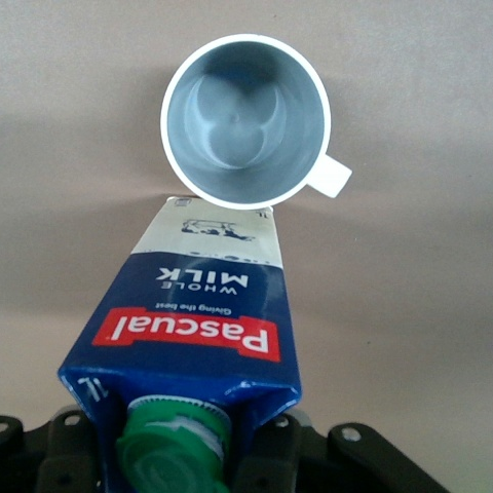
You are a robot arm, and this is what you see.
How much jaw opening does the cup at pixel 245,117 require? Give it in inches.
Answer:
3.1 inches.
Checking: how far is the milk at pixel 192,309 from the cup at pixel 245,117? Give it in inches.
Answer:
7.0 inches.
Which one is closer up, the milk at pixel 192,309 or the cup at pixel 245,117?
Answer:
The milk.
